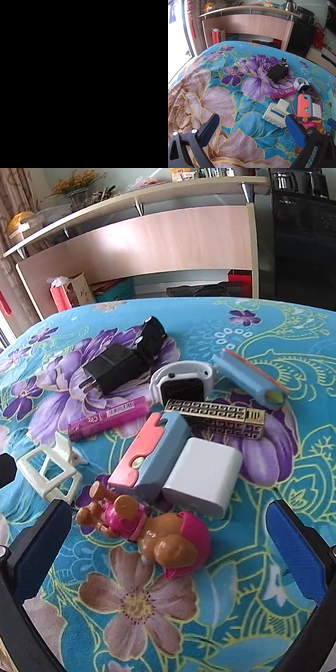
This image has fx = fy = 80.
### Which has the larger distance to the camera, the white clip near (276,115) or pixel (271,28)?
Farther: pixel (271,28)

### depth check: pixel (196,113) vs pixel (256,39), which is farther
Pixel (256,39) is farther.

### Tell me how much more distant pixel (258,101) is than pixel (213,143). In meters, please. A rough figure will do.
It's 0.07 m farther away.

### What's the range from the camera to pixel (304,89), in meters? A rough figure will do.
About 0.20 m.

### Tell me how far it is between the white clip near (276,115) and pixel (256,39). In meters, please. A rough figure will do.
I get 1.65 m.

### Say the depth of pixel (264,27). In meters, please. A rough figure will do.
1.08 m.

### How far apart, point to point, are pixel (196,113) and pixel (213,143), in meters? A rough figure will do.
The distance is about 0.08 m.

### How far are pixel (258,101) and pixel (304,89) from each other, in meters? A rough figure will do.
Best guess: 0.15 m.

